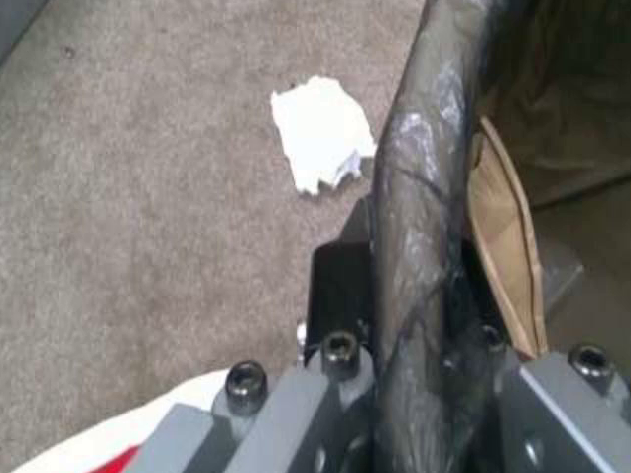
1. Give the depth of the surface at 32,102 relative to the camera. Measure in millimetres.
approx. 514 mm
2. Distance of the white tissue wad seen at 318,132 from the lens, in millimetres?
approx. 503 mm
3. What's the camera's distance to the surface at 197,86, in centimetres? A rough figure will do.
approx. 54 cm
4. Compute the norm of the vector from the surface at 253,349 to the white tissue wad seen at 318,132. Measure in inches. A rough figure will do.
approx. 7 in
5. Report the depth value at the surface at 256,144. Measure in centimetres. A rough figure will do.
approx. 52 cm
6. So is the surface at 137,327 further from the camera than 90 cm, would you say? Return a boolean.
false
